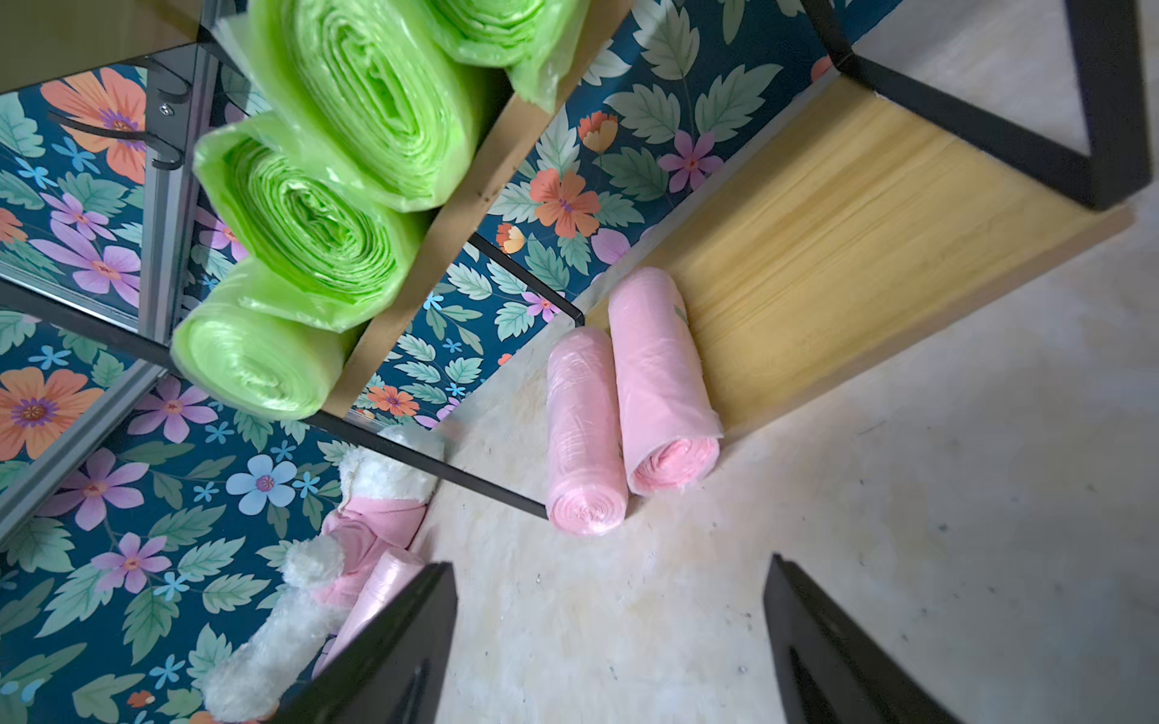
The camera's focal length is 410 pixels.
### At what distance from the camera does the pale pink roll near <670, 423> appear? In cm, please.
Its depth is about 18.7 cm.

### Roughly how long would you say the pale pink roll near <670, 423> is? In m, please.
0.132 m end to end.

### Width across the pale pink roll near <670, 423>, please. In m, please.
Approximately 0.045 m.

